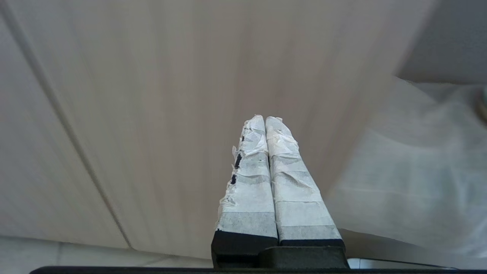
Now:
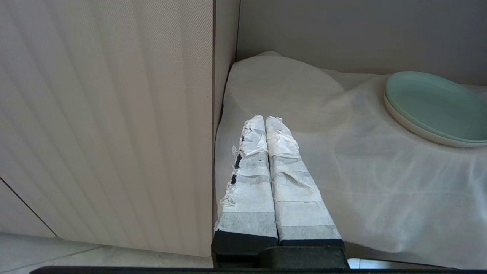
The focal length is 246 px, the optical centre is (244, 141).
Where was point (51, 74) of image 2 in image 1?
[219, 93]
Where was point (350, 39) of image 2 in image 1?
[427, 49]
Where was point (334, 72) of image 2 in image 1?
[409, 82]
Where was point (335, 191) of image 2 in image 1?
[449, 203]
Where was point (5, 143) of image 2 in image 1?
[131, 159]
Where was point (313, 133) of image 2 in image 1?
[431, 147]
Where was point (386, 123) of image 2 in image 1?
out of view
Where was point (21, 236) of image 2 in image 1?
[91, 246]
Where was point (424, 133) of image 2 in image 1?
out of view
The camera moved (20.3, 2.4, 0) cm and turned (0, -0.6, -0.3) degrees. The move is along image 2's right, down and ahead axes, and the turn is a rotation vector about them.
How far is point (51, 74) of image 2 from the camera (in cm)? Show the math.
Same point in image 1: (219, 93)
Lens distortion: small
Without the rotation = (219, 93) rotated by (0, 0.6, 0.3) degrees = (222, 93)
Disparity in x = 222 - 51 = 171 px
Pixels from centre = 222 - 244 = -22 px
Depth = (focal length × move right - pixels from centre × move ahead) / disparity = (246 × 20.3 - (-22) × 0) / 171 = (4993.8 - 0) / 171 = 4993.8 / 171 = 29.2 cm
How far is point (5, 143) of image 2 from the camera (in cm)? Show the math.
Same point in image 1: (131, 159)
Lens distortion: small
Without the rotation = (131, 159) rotated by (0, 0.6, 0.3) degrees = (134, 158)
Disparity in x = 134 - 5 = 129 px
Pixels from centre = 134 - 244 = -110 px
Depth = (focal length × move right - pixels from centre × move ahead) / disparity = (246 × 20.3 - (-110) × 0) / 129 = (4993.8 - 0) / 129 = 4993.8 / 129 = 38.7 cm
